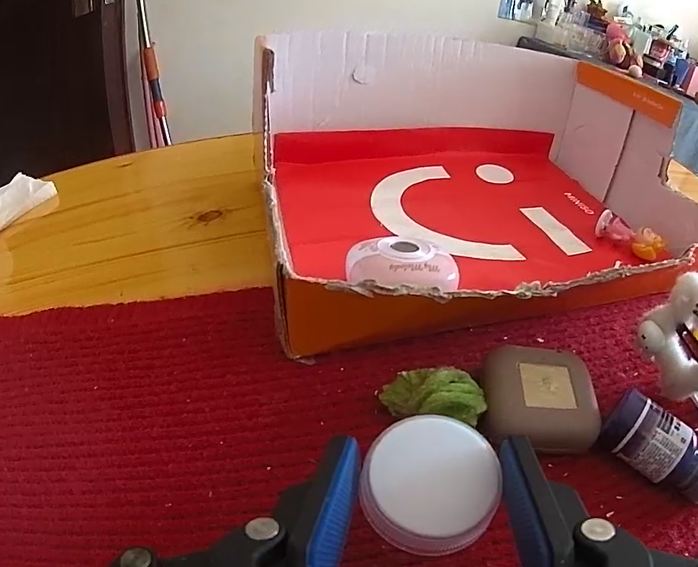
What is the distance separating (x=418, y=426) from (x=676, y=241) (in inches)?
10.32

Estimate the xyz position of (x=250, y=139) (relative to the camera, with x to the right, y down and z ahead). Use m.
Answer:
(-0.101, -0.143, 0.416)

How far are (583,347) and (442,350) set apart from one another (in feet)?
0.245

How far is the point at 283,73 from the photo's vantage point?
29.6cm

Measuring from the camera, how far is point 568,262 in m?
0.247

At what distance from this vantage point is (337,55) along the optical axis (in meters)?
0.300

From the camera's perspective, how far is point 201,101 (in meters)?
1.224

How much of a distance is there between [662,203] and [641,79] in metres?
1.101

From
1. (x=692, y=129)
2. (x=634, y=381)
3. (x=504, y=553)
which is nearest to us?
(x=504, y=553)

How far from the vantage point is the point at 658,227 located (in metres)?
0.269

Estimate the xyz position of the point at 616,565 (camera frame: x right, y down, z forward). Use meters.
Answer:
(0.044, 0.048, 0.053)

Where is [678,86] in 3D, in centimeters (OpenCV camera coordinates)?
(111.3, -75.9, 113.6)

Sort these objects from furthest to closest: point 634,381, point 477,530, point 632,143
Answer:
1. point 632,143
2. point 634,381
3. point 477,530

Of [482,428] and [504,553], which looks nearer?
[504,553]

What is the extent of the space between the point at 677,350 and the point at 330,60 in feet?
0.958

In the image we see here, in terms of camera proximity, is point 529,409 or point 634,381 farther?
point 634,381

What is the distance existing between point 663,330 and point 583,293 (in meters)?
0.050

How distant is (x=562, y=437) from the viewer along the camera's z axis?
0.142 m

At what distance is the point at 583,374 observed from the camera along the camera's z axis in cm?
16.1

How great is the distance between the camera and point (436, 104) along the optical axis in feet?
1.112

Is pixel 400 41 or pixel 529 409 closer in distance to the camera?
pixel 529 409

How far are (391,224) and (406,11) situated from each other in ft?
3.979

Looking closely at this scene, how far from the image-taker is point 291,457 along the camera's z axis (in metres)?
0.154
